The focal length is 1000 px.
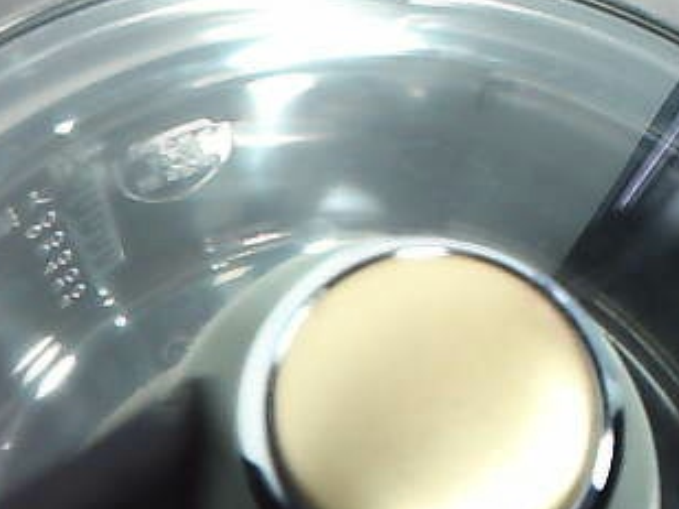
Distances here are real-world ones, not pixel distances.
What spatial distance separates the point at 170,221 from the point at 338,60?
0.171 ft

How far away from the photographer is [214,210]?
23.2 centimetres

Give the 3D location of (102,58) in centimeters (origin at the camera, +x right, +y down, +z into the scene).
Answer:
(-4.9, -4.1, 21.3)

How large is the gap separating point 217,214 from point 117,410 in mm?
49

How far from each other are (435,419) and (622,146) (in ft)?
0.406

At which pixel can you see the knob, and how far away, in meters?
(433, 410), 0.124 meters

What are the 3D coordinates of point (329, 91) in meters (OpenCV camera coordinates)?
(-0.002, -0.037, 0.227)

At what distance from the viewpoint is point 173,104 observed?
0.721 ft

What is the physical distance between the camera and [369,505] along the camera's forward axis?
11.9 centimetres

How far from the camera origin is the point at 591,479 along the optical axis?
0.397 feet

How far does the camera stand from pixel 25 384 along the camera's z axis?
0.724 ft

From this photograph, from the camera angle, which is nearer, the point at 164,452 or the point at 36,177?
the point at 164,452

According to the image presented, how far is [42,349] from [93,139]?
46mm

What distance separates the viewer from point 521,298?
13.1 cm

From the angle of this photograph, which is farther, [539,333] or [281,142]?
[281,142]

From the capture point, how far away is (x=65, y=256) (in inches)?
8.64

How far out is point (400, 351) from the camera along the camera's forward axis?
0.127 m

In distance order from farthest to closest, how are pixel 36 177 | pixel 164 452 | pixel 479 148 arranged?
pixel 479 148 > pixel 36 177 > pixel 164 452
